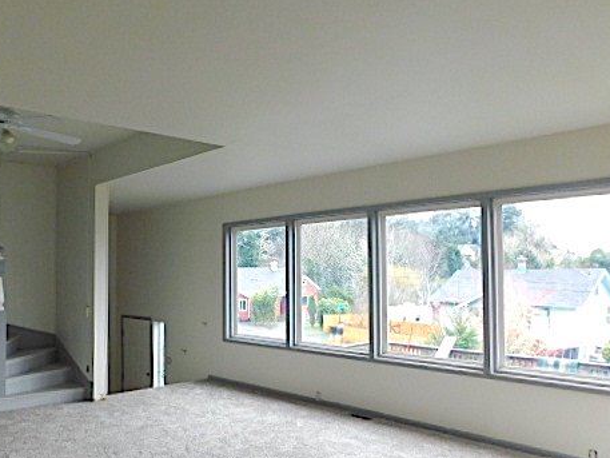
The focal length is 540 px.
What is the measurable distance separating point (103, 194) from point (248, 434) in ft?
11.2

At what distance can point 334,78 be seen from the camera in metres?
3.13

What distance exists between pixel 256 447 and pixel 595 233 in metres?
3.14

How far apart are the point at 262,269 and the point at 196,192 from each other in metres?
1.34

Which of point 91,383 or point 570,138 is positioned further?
point 91,383

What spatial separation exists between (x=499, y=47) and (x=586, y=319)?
251cm

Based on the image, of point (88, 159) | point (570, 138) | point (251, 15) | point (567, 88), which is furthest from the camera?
point (88, 159)

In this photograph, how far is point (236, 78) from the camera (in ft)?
10.2

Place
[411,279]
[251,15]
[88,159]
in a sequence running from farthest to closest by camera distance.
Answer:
[88,159] > [411,279] > [251,15]

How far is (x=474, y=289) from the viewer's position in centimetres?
489

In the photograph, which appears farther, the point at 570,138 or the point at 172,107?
the point at 570,138

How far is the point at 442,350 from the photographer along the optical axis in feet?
16.7

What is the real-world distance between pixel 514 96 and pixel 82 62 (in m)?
2.55

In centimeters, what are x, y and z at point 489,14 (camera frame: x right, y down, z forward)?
(78, -91, 240)

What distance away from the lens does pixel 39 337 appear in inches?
278

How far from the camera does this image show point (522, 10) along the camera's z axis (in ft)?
7.77

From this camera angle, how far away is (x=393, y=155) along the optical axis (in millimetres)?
5136

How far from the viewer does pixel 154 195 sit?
7231 millimetres

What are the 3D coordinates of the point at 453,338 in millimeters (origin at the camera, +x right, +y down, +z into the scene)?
(1356, 1010, 5038)

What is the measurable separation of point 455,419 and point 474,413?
20 cm

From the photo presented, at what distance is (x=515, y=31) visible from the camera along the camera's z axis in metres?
2.58

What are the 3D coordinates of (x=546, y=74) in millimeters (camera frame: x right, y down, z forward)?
(1328, -850, 3111)

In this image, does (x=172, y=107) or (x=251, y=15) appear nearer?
(x=251, y=15)
